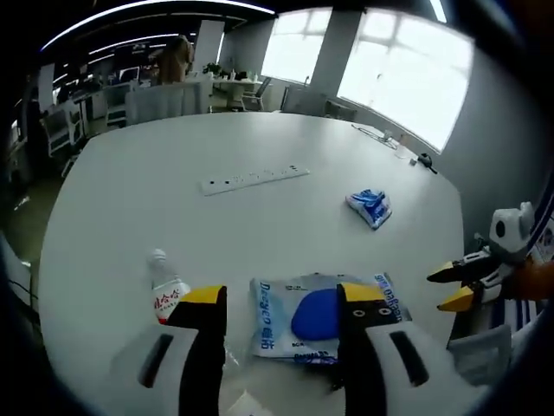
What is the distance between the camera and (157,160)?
39.7 cm

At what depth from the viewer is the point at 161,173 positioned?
36.3 centimetres

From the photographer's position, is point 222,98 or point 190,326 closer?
point 190,326

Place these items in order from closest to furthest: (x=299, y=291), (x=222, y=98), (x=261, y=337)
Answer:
(x=261, y=337), (x=299, y=291), (x=222, y=98)

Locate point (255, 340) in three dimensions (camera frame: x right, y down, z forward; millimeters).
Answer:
(-28, 146, 157)

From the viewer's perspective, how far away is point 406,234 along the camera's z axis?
0.40m

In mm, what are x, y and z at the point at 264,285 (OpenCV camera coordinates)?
(-23, 104, 221)

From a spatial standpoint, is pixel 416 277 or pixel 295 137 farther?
pixel 295 137

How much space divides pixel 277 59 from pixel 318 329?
14.430ft

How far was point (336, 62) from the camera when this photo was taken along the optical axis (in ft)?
6.97

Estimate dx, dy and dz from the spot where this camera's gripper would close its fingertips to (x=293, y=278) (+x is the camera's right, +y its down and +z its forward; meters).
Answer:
(0.019, 0.052, 0.119)

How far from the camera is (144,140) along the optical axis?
1.536 ft

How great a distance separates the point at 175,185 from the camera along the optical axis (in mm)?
345

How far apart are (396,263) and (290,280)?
24.5cm

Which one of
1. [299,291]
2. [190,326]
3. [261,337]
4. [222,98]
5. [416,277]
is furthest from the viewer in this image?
[222,98]

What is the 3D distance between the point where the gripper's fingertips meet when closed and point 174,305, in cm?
11.7

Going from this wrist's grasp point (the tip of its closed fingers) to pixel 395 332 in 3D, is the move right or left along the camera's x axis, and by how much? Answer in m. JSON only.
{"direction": "right", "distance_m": 0.050}

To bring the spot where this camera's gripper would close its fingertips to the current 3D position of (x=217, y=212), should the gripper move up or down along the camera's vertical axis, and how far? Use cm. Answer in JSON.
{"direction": "up", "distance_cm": 3.8}

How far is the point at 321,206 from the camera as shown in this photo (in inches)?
15.89

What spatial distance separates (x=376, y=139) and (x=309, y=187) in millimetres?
1081

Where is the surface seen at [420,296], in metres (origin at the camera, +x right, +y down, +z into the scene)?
(0.286, 0.188, 0.260)

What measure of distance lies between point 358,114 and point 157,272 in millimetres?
2761

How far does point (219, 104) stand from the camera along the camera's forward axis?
3760mm

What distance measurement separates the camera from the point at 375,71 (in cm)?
177.9

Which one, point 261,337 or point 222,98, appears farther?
point 222,98

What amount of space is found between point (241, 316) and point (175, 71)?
259.5 cm

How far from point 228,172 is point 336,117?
209.2 cm
